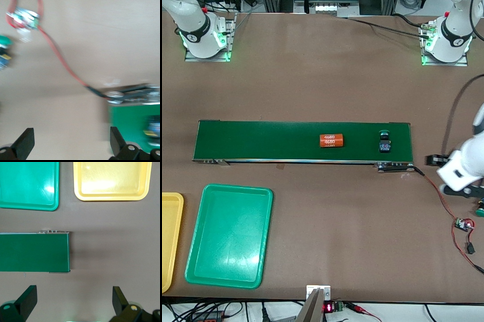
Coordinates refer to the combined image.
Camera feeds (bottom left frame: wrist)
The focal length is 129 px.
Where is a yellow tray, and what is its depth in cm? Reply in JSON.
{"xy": [112, 180], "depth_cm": 47.2}
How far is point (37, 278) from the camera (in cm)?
58.3
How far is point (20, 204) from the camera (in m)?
0.488
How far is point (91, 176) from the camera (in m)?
0.469
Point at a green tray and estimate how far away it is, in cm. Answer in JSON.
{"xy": [24, 185], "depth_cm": 48.1}
